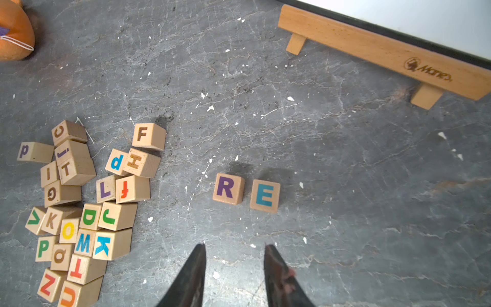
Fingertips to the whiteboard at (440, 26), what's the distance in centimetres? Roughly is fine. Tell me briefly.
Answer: Roughly 23cm.
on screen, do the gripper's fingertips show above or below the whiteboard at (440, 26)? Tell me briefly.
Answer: In the shot, the gripper's fingertips are below the whiteboard at (440, 26).
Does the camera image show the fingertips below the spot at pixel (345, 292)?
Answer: No.
